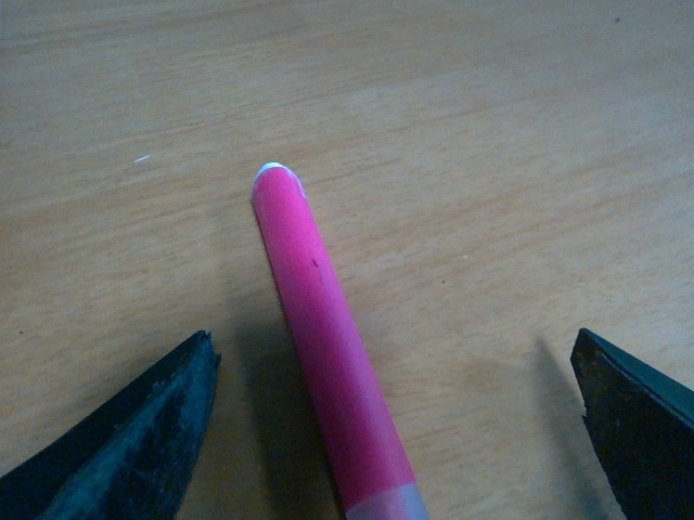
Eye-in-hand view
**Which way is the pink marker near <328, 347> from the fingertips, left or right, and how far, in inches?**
left 0.5 inches

